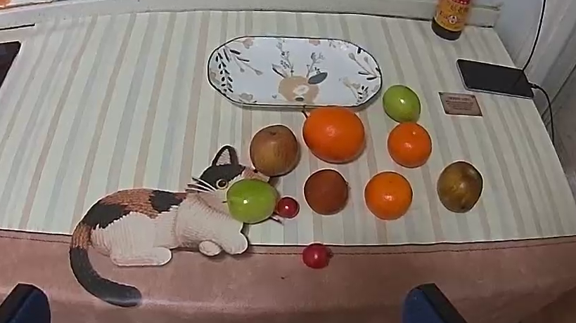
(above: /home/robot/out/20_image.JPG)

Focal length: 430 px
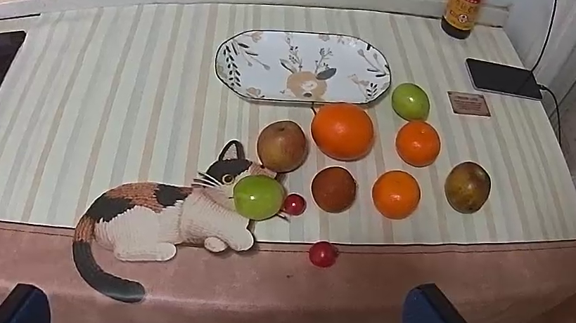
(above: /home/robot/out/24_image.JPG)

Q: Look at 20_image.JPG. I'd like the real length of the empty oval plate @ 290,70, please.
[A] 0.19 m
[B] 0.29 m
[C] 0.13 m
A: [B]
